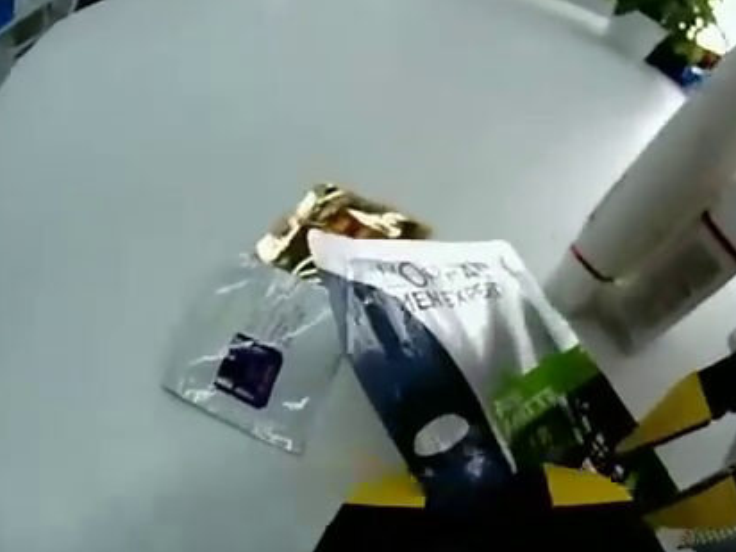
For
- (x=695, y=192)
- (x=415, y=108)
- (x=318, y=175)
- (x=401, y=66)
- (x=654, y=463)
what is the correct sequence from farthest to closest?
(x=401, y=66)
(x=415, y=108)
(x=318, y=175)
(x=654, y=463)
(x=695, y=192)

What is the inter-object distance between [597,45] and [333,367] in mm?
873

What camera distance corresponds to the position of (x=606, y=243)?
127mm

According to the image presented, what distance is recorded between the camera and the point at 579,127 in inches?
11.40

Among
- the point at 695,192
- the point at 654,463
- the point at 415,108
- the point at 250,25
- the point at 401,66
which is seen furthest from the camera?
the point at 250,25

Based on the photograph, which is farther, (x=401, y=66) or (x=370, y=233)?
(x=401, y=66)

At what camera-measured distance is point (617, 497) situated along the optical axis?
6.3 cm

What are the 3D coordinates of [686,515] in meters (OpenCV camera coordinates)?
(0.109, 0.089, 0.079)

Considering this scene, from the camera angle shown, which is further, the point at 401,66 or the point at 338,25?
the point at 338,25

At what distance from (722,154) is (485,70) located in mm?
298

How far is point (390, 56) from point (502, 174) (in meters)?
0.18

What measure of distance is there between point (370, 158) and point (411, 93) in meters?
0.10

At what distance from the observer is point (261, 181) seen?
0.19m

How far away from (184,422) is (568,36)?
82.9cm

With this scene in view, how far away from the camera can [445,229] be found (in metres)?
0.18

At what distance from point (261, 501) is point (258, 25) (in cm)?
42.4

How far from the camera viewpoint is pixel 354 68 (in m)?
0.28

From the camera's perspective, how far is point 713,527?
2.69 inches

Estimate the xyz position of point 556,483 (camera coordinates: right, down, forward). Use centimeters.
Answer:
(4.5, 5.3, 7.6)

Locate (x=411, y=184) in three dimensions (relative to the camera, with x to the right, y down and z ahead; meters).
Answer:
(0.022, -0.050, 0.203)

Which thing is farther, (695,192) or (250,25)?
(250,25)

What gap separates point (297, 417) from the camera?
125 mm

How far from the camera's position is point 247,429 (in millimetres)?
121
